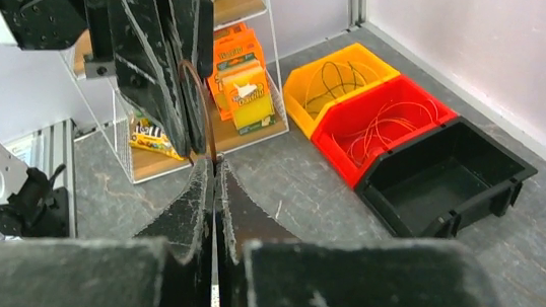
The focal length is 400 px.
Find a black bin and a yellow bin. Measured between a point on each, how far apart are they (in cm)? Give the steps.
Black bin: pixel (452, 176), depth ≈ 58.2 cm
Yellow bin: pixel (348, 72), depth ≈ 73.6 cm
Offset across the image ≈ 20.1 cm
Depth offset = 73.6 - 58.2 = 15.4 cm
Total distance = √(offset across the image² + depth offset²) = √(20.1² + 15.4²) = 25.3 cm
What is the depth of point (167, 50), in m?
0.19
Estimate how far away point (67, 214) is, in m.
0.69
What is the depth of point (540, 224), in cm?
50.6
